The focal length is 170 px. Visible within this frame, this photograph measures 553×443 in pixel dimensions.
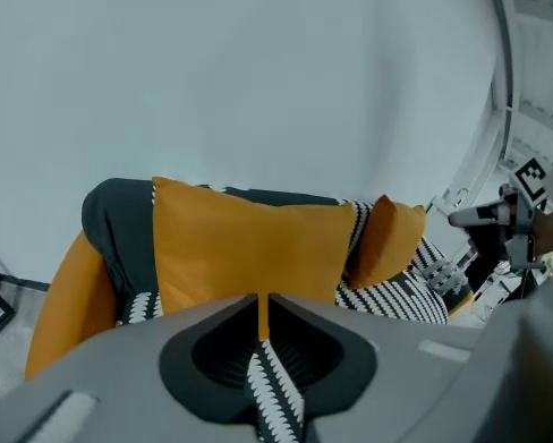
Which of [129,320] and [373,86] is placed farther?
[373,86]

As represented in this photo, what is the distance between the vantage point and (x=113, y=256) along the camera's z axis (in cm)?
32.3

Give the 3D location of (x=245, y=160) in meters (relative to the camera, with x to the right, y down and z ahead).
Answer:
(-0.084, -0.166, 0.442)

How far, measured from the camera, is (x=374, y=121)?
520 mm

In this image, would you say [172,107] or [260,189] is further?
[260,189]

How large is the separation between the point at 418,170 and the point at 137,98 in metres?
1.251

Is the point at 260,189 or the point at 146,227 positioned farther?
the point at 260,189

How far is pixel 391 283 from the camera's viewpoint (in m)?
0.748

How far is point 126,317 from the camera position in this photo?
0.328 metres

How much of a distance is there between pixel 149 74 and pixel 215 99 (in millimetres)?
162

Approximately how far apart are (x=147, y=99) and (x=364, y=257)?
0.841 metres

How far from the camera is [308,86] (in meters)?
0.382

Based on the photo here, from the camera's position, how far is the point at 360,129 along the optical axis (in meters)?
0.519

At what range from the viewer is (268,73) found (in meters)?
0.331

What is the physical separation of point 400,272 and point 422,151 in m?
0.677

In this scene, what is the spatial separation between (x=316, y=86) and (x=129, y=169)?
0.533m

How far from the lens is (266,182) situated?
50.5cm

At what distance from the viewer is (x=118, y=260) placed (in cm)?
33.7

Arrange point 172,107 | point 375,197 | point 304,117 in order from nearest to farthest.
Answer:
point 172,107 → point 304,117 → point 375,197

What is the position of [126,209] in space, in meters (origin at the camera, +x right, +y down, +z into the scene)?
(-0.351, -0.027, 0.321)

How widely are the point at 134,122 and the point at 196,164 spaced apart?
181mm

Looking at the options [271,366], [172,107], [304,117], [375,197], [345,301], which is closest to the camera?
[172,107]

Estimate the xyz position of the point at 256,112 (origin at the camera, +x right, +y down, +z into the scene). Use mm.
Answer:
(-48, -273, 382)
